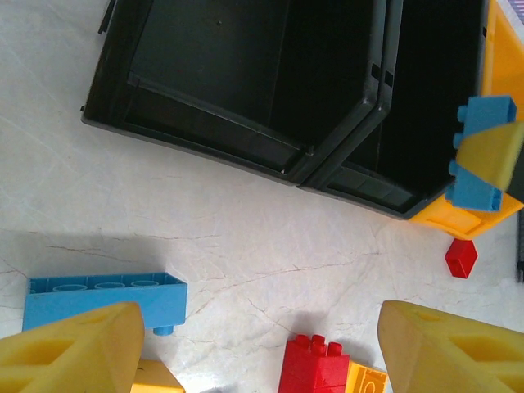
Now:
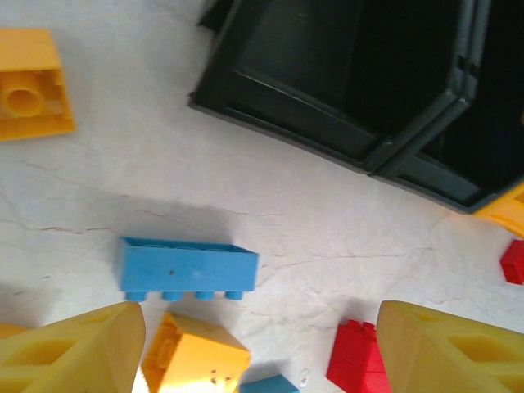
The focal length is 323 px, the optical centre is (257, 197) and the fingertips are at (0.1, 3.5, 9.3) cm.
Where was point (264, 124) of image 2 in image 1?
[176, 139]
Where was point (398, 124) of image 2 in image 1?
[320, 135]
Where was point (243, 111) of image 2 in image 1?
[147, 126]
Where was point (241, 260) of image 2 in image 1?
[167, 292]
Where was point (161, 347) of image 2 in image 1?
out of view
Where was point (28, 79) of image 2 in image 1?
out of view
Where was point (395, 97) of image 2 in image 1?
[316, 107]
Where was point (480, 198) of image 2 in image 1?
[414, 204]
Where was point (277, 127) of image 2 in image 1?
[191, 142]
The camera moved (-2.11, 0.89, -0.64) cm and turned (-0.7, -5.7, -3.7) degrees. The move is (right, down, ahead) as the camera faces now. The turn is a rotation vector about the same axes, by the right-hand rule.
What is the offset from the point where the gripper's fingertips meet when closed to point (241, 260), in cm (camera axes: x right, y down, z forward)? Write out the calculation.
Match in image 1: (167, 292)
Lens distortion: small
Without the rotation = (167, 292) rotated by (0.7, 5.7, 3.7) degrees = (195, 281)
Shift in x = 195 - 241 = -46 px
Pixels from centre = 195 - 257 = -62 px
Depth = (focal length · move right - pixels from centre · move ahead) / shift = (323 · (-2.11) - (-62) · (-0.64)) / (-46) = (-681.53 - 39.68) / (-46) = -721.21 / (-46) = 15.7 cm
Right of the camera = (x - centre x) · depth / focal length = (241 - 257) · 15.7 / 323 = -0.8 cm
Down from the camera = (y - centre y) · depth / focal length = (260 - 197) · 15.7 / 323 = 3.1 cm
From the fingertips = (right, down, depth) - fingertips = (-0.8, 3.1, 15.7) - (0.1, 3.5, 9.3) = (-0.9, -0.4, 6.4) cm
Would the fingertips close on that exact spot? no
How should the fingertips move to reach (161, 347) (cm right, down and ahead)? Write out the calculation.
Match in image 1: out of view, so can't triangulate
Depth by eye ≈ 16.0 cm
Right of the camera = (x - centre x) · depth / focal length = (161 - 257) · 16.0 / 323 = -4.8 cm
Down from the camera = (y - centre y) · depth / focal length = (347 - 197) · 16.0 / 323 = 7.4 cm
From the fingertips = (right, down, depth) - fingertips = (-4.8, 7.4, 16.0) - (0.1, 3.5, 9.3) = (-4.9, 3.9, 6.7) cm
Would the fingertips close on that exact spot? no
